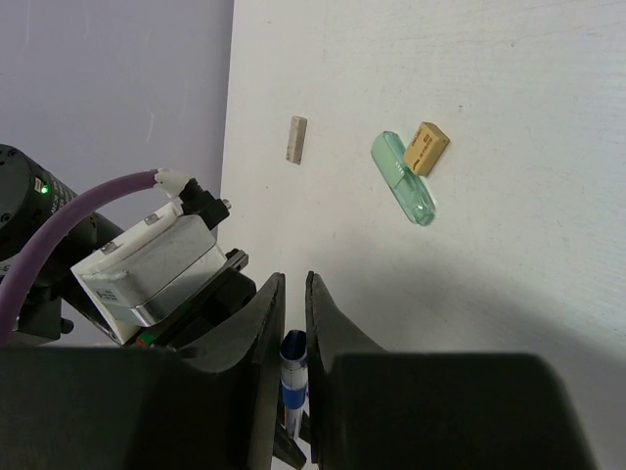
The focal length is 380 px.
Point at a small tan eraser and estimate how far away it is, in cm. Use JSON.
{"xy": [428, 142], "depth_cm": 26.8}
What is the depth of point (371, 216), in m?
0.348
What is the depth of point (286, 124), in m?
0.506
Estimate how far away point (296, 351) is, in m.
0.120
